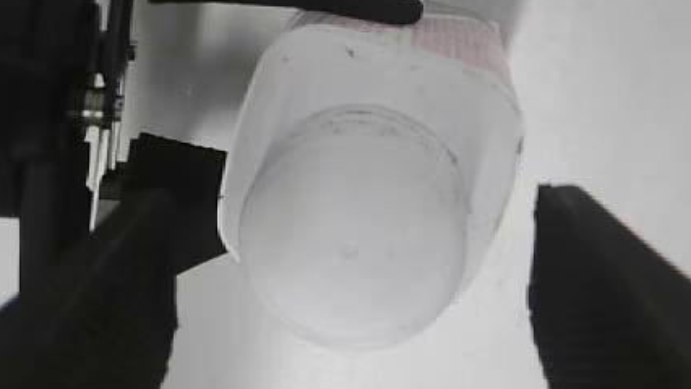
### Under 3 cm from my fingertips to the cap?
Yes.

